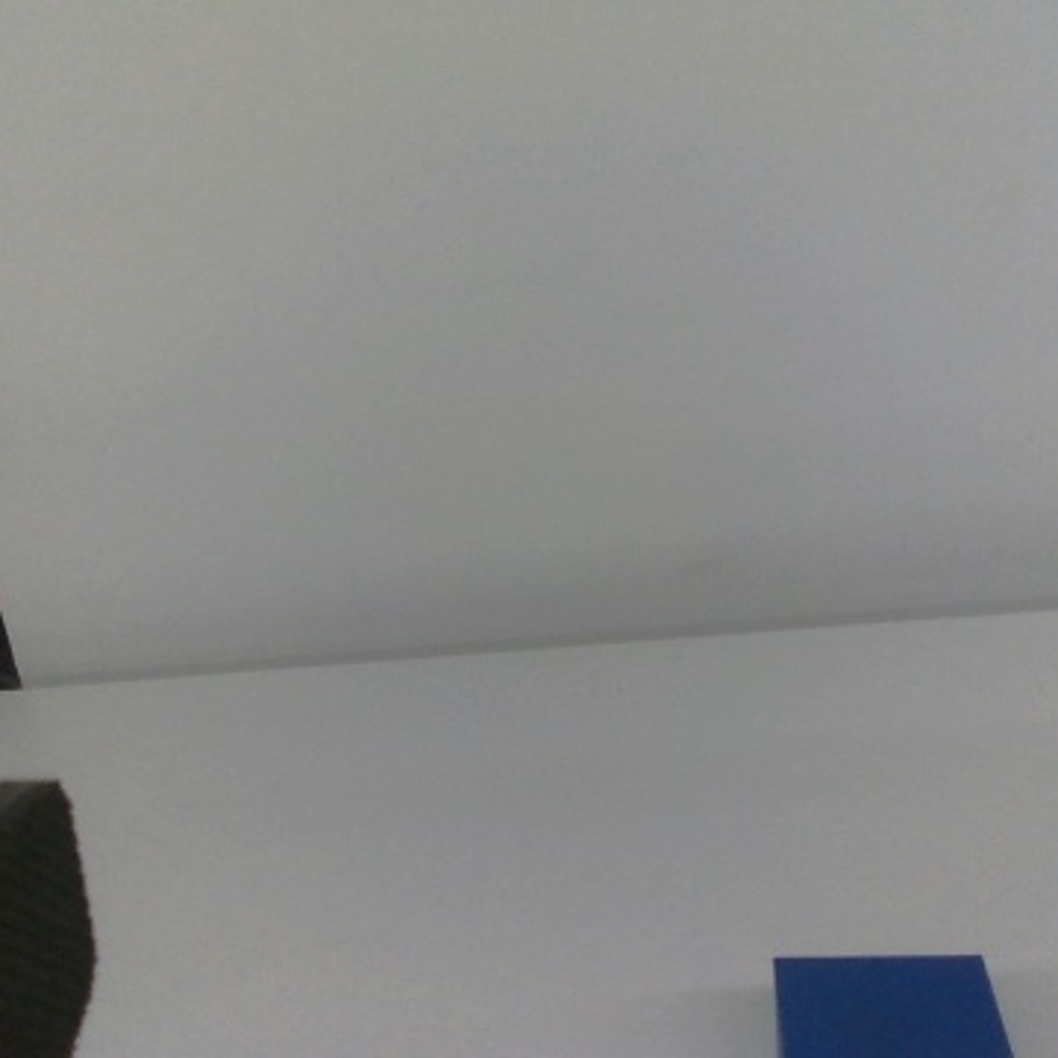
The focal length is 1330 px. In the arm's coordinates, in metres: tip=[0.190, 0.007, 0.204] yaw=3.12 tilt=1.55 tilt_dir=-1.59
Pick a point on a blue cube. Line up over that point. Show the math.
Blue cube: at (891, 1006)
Spot straight below the gripper: below the picture
Error right in the picture ≈ 0.071 m
Error up in the picture ≈ 0.151 m
Picture right, in the arm's axes = (cos(yaw), sin(yaw)) = (cos(3.12), sin(3.12)) = (-1.000, 0.022)
Picture up, in the arm's axes = (-sin(yaw), cos(yaw)) = (-0.022, -1.000)
Move = error right × picture right + error up × picture up = 0.071 × (-1.000, 0.022) + 0.151 × (-0.022, -1.000) = (-0.074, -0.149) m
Goal = tip + move = (0.190, 0.007) + (-0.074, -0.149) = (0.116, -0.142) m
Length of the move = √((-0.074)² + (-0.149)²) = 0.166 m
Already lined up (within 0.02 m)? 0.166 ≥ 0.02, so no
